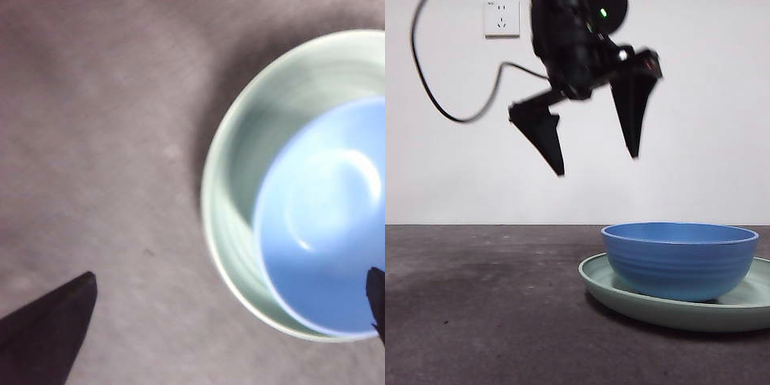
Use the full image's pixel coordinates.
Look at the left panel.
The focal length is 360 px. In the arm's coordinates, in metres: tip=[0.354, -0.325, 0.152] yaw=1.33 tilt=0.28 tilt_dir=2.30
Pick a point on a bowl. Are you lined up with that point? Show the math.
Bowl: pixel (364, 217)
Where the gripper would land: (208, 219)
Offset right in the image: about 0.111 m
Offset up in the image: about -0.006 m
Image right, in the arm's axes = (cos(yaw), sin(yaw)) = (cos(1.33), sin(1.33)) = (0.238, 0.971)
Image up, in the arm's axes = (-sin(yaw), cos(yaw)) = (-0.971, 0.238)
Move = offset right * image right + offset up * image up = 0.111 * (0.238, 0.971) + (-0.006) * (-0.971, 0.238) = (0.032, 0.106) m
Target = tip + move = (0.354, -0.325) + (0.032, 0.106) = (0.386, -0.219) m
Distance to move = sqrt(0.032^2 + 0.106^2) = 0.111 m
Lined up (within 0.02 m)? 0.111 >= 0.02, so no
